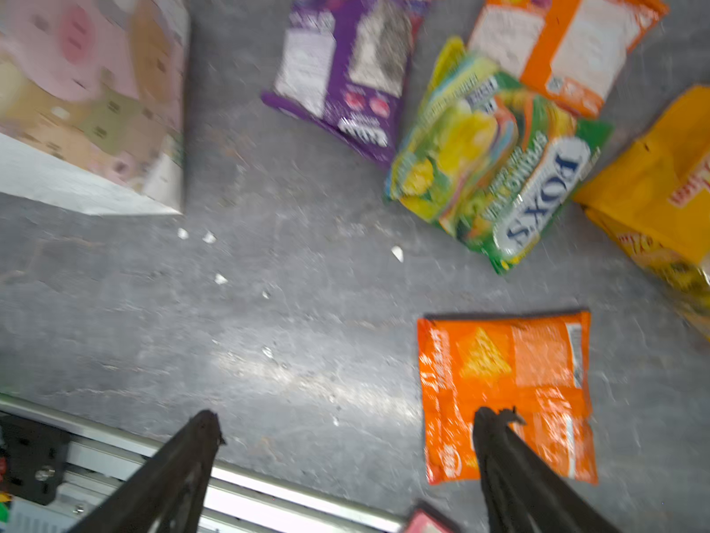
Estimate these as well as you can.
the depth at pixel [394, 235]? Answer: 28.8 centimetres
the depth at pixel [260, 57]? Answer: 29.5 centimetres
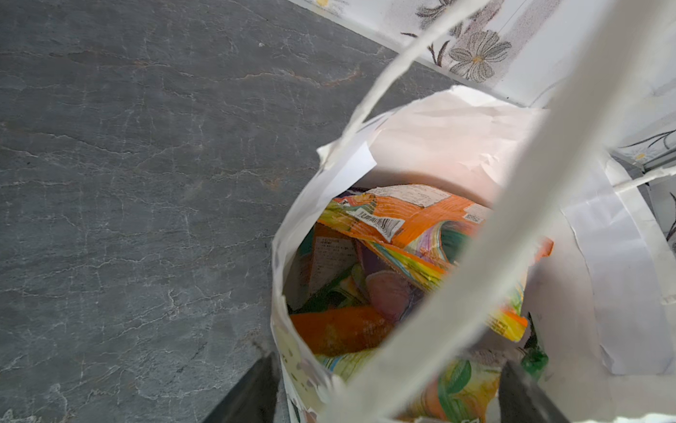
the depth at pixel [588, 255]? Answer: 20.9 centimetres
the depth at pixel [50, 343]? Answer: 29.0 centimetres
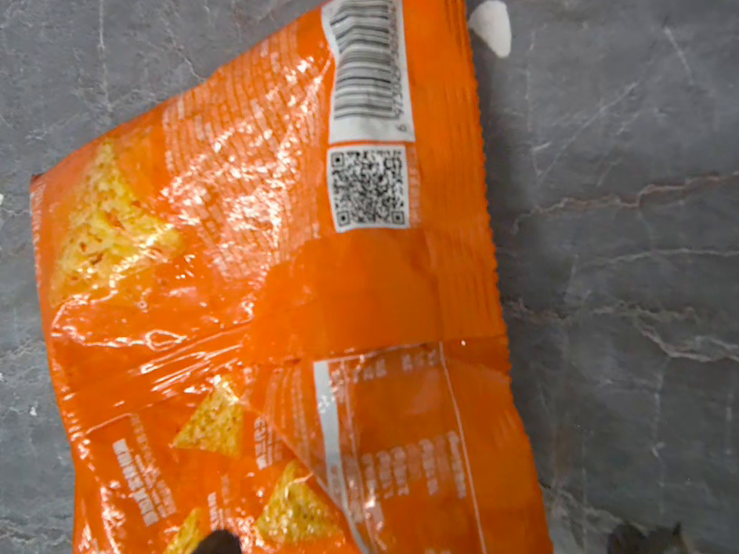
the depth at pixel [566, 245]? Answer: 11.3 centimetres
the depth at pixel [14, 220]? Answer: 19.4 centimetres
